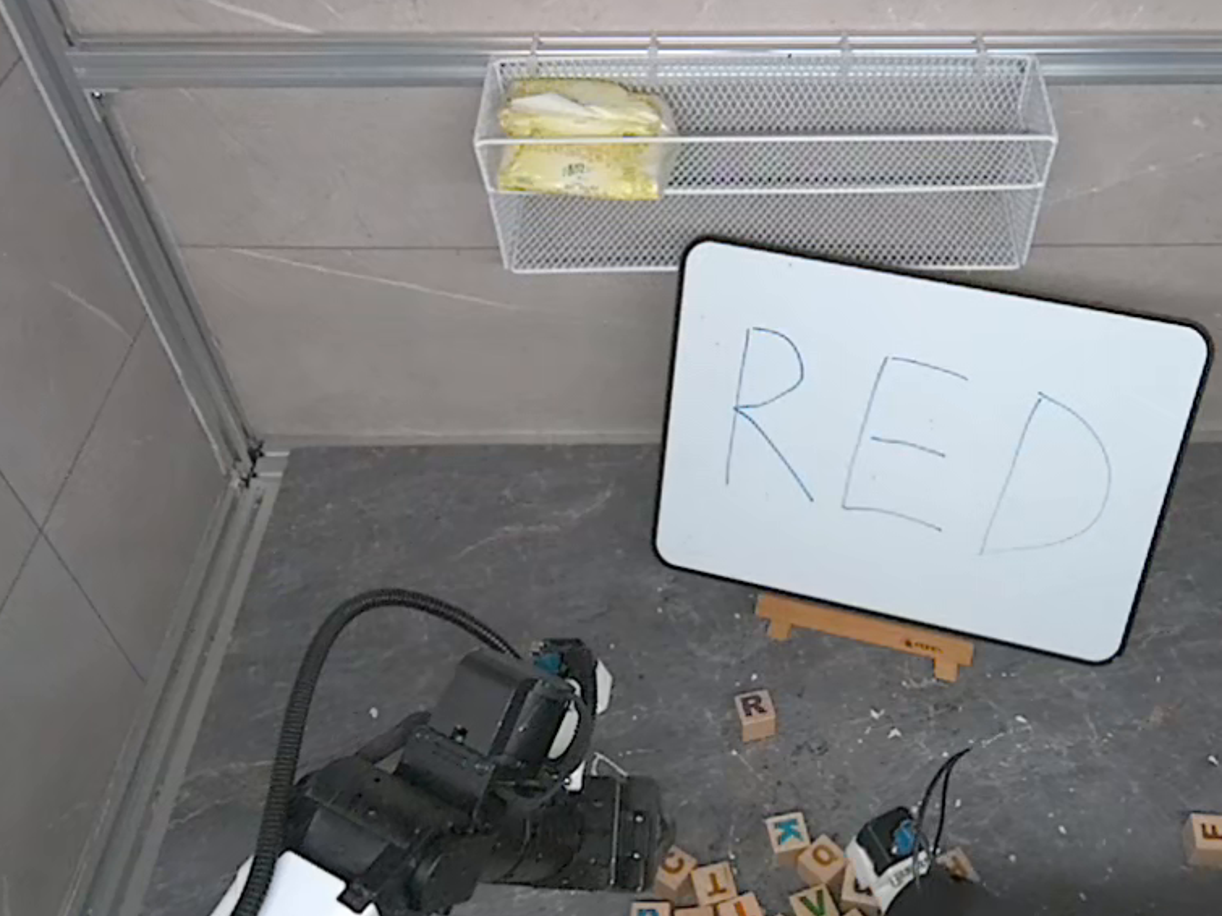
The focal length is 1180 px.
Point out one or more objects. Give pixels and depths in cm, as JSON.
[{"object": "white dry-erase board", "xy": [850, 436], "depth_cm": 98.1}, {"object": "white wire mesh basket", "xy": [607, 159], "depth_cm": 88.8}, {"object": "yellow packet in basket", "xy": [583, 141], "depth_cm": 88.8}]
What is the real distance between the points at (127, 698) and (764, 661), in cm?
59.0
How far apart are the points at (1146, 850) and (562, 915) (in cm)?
46.7
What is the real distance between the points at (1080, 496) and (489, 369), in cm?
59.0
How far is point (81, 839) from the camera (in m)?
1.00
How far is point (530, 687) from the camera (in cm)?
60.2
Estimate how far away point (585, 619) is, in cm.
109.9
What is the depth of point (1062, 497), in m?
0.95
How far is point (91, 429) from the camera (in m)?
1.01
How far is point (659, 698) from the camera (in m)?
1.04
